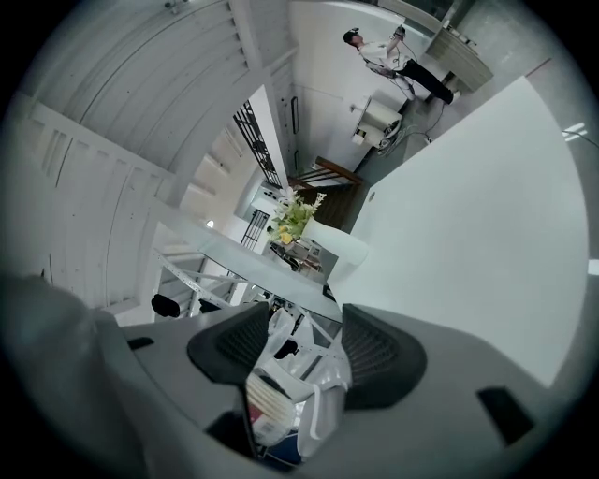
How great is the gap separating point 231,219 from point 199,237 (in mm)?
5500

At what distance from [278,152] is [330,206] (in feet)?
7.000

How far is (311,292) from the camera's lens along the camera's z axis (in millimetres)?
1211

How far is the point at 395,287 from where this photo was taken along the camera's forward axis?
266 millimetres

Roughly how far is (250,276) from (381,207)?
3.858 ft

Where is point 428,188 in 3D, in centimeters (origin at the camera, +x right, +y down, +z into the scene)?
(31.0, -12.1, 27.8)

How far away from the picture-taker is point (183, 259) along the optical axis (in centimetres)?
101.7

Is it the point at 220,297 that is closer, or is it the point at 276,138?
the point at 220,297

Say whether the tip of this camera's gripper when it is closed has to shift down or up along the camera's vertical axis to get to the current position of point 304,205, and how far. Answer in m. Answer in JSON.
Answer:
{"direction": "up", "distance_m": 0.162}

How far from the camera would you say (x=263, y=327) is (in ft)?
0.290

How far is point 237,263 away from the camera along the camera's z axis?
1232 mm

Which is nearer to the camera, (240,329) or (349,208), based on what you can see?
(240,329)

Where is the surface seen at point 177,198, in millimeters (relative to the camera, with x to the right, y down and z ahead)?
(-1572, -469, 1366)

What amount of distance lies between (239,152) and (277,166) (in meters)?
1.879

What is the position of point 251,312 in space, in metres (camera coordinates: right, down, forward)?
(-0.032, 0.046, 0.077)

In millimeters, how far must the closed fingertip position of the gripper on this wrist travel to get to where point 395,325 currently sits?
73

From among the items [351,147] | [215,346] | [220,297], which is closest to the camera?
[215,346]

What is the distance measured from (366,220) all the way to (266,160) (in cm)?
522.7

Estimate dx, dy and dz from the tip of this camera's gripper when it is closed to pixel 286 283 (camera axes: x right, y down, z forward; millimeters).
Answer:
(-151, 361, 1113)

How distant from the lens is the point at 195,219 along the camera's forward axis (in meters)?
1.313

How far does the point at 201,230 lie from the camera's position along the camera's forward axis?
124.3cm

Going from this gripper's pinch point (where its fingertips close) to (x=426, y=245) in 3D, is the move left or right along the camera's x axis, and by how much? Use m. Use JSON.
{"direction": "right", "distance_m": 0.249}

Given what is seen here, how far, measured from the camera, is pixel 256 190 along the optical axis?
632.7 centimetres

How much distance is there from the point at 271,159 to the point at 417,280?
4887 mm

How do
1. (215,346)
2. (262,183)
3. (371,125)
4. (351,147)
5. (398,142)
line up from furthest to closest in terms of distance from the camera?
(262,183) > (351,147) > (371,125) > (398,142) > (215,346)

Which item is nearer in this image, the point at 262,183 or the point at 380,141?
the point at 380,141

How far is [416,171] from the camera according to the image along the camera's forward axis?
0.356 metres
